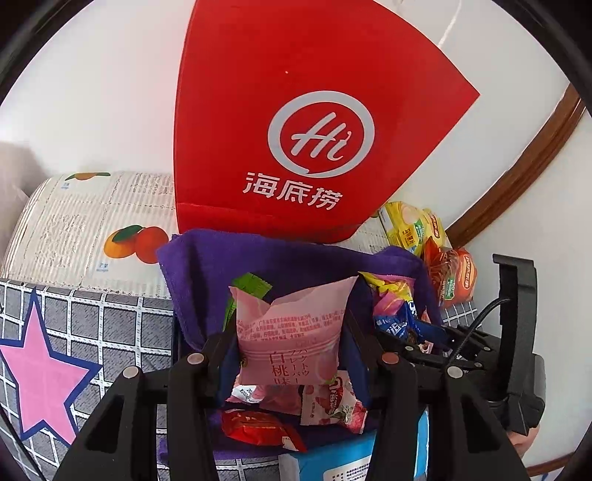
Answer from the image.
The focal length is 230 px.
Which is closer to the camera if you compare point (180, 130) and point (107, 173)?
Point (180, 130).

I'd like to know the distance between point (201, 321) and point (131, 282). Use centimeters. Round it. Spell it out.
Nine centimetres.

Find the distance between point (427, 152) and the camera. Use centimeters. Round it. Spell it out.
Seventeen centimetres.

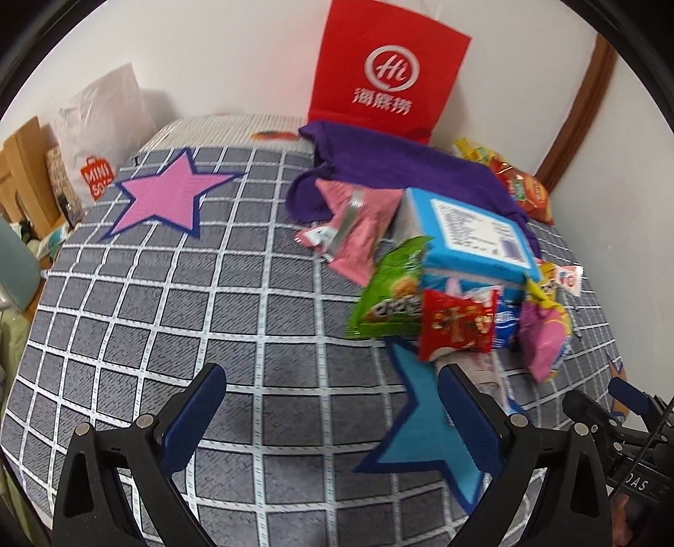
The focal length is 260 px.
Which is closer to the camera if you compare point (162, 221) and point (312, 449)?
Point (312, 449).

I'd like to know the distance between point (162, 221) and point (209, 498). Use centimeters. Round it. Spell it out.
Twenty-five centimetres.

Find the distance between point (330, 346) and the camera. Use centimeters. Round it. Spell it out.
Eighteen centimetres.

